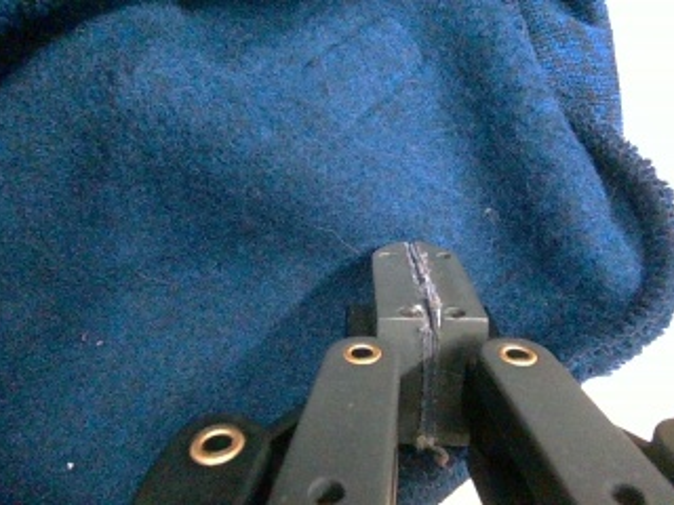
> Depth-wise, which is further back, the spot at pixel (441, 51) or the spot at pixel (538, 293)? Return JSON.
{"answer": "spot at pixel (441, 51)"}
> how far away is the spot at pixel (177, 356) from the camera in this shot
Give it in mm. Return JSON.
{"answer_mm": 103}
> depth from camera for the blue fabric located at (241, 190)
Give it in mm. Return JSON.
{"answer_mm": 105}
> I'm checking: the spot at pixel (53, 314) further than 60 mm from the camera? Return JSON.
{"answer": true}
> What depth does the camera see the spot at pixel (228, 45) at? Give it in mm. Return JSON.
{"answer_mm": 118}
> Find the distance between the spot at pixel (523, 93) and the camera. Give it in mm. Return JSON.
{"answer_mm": 120}
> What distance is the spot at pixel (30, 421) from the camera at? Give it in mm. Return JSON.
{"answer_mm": 103}
